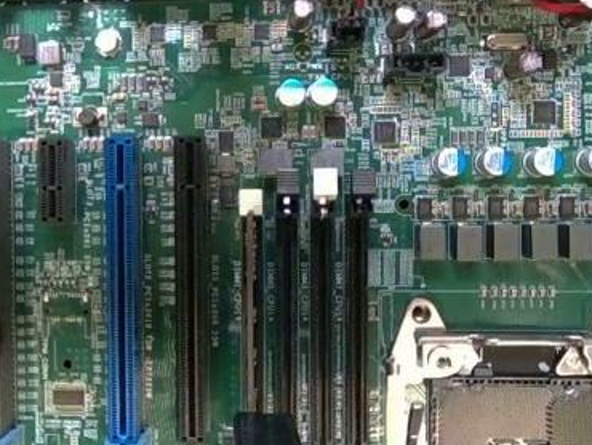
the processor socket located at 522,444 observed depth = 0.198 m
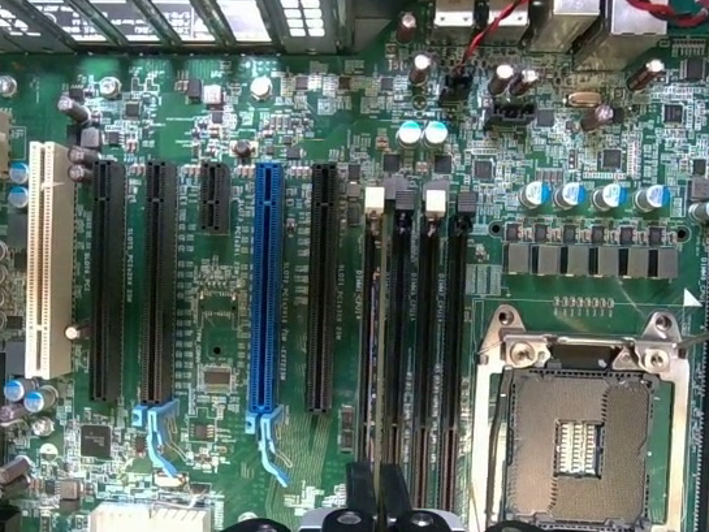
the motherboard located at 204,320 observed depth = 0.194 m
